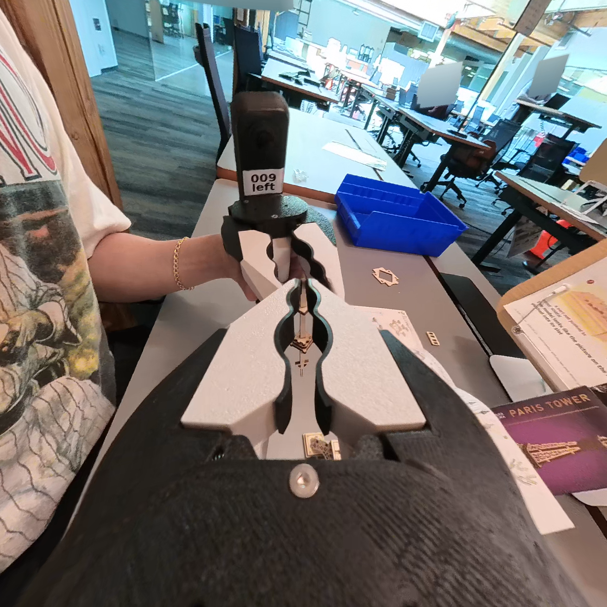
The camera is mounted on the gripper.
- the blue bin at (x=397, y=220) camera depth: 59.0 cm
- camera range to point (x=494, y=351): 49.7 cm
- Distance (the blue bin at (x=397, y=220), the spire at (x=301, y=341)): 52.3 cm
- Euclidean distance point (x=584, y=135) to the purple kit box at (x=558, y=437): 623.3 cm
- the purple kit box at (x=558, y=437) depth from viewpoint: 28.4 cm
